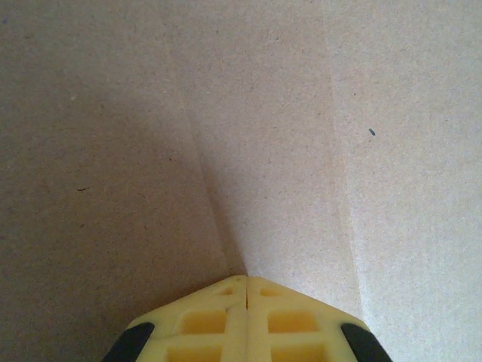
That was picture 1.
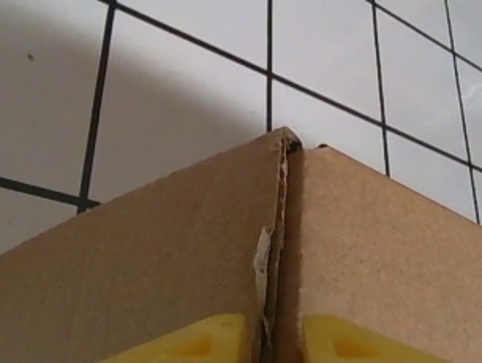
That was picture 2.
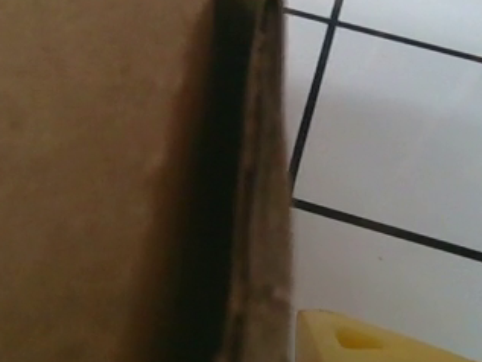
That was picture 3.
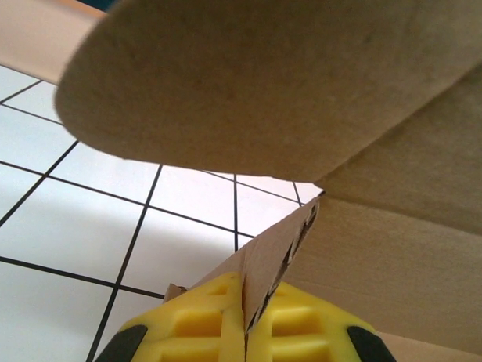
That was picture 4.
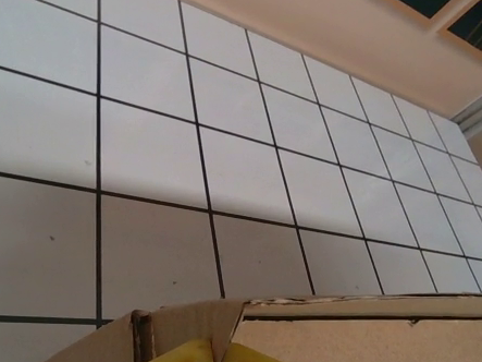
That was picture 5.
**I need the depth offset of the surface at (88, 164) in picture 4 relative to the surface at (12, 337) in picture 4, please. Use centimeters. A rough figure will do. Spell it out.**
fifteen centimetres

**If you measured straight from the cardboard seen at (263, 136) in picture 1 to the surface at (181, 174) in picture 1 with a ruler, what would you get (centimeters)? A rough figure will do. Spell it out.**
three centimetres

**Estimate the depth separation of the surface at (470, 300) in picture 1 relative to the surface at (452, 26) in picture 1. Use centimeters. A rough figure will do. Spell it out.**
four centimetres

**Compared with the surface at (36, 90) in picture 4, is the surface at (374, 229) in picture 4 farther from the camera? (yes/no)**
no

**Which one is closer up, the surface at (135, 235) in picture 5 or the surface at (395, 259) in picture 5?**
the surface at (135, 235) in picture 5

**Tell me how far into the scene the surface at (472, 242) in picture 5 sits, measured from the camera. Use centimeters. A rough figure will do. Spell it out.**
sixty-two centimetres

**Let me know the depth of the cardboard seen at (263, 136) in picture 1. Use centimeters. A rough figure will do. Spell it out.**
nine centimetres

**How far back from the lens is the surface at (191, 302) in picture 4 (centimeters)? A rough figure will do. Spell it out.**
seven centimetres

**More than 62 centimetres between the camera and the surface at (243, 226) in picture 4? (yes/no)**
no

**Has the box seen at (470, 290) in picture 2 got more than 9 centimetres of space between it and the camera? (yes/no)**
yes

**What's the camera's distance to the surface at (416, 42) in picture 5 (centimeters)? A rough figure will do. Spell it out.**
seventy-two centimetres

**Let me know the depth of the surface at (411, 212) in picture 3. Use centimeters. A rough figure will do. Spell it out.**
twenty-two centimetres

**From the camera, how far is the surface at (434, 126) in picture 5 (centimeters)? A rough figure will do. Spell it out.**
seventy-eight centimetres

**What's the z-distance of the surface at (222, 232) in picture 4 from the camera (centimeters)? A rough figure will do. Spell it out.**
thirty-three centimetres

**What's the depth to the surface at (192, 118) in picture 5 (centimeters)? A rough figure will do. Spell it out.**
forty-three centimetres

